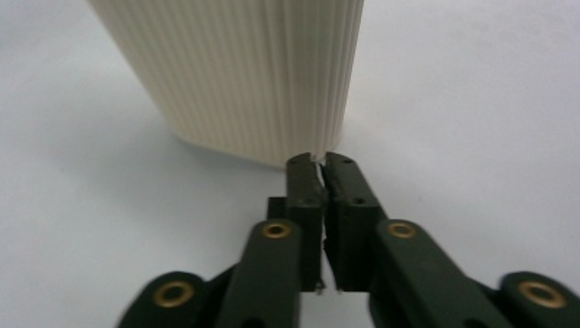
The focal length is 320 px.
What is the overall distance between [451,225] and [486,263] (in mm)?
20

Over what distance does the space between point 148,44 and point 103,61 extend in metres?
0.117

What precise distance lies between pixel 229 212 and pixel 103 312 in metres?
0.066

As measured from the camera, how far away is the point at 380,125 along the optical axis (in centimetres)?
16.9

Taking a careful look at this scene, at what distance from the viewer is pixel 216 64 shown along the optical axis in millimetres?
115

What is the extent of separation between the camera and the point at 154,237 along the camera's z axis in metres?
0.147

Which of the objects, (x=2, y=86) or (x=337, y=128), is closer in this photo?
(x=337, y=128)

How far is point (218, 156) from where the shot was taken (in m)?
0.166

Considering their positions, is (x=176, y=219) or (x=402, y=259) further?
(x=176, y=219)

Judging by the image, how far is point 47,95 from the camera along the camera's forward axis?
0.637 ft

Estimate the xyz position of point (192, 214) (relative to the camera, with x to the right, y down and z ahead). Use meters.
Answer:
(-0.047, 0.024, 0.152)

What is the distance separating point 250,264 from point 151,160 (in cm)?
12.7

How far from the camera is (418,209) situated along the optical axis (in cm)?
14.6

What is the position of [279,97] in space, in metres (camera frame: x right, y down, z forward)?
(-0.004, -0.025, 0.118)

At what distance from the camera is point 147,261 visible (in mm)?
142

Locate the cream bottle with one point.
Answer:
(251, 67)

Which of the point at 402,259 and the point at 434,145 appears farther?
the point at 434,145

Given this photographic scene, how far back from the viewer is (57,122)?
0.601 ft
